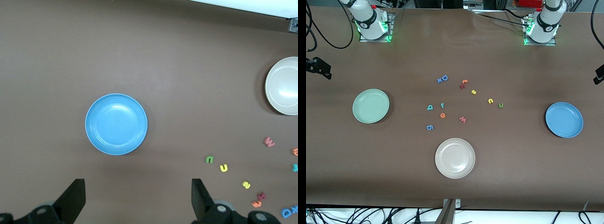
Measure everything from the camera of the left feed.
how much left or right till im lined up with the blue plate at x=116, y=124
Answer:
Left: 10.2 cm
